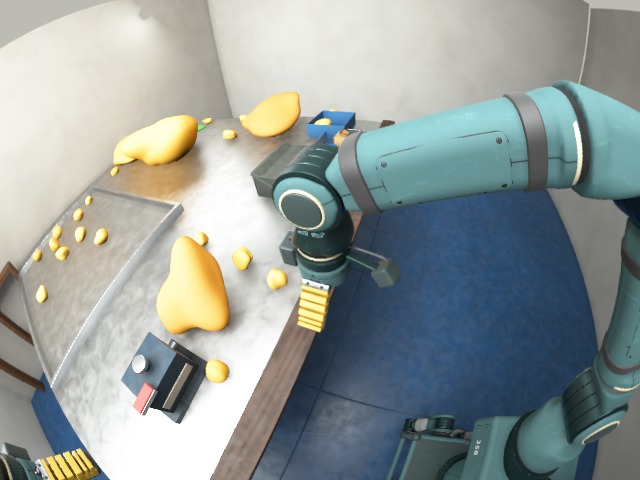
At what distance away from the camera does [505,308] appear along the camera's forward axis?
49.72 inches

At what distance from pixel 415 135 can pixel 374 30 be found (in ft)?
8.483

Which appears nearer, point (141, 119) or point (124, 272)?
point (124, 272)

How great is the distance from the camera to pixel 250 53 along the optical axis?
2.293 metres

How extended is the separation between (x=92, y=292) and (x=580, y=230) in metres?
3.501

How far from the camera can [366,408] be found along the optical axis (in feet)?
3.337

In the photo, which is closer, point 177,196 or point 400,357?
point 177,196

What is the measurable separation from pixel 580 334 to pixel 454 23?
2.815 m

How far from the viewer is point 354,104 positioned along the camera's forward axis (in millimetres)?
2444

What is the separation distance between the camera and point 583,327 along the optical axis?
987 mm

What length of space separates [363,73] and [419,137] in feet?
8.648

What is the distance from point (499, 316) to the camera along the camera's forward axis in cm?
123.6

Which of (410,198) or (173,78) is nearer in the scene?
(410,198)

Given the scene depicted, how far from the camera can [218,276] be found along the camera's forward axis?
0.608 metres

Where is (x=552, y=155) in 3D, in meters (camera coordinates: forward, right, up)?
(0.099, 0.147, 0.053)

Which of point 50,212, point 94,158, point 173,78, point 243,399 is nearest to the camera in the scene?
point 243,399

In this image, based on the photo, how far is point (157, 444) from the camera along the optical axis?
1.188 feet

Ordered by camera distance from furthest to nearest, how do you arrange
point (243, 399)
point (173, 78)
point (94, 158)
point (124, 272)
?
point (173, 78), point (94, 158), point (124, 272), point (243, 399)

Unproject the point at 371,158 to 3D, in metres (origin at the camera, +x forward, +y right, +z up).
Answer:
(0.165, 0.037, 0.058)

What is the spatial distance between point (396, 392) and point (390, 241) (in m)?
1.050

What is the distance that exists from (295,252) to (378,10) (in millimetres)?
2615

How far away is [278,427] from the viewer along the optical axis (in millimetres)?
975

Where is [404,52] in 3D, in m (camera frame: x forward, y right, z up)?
(1.814, 0.829, 1.840)
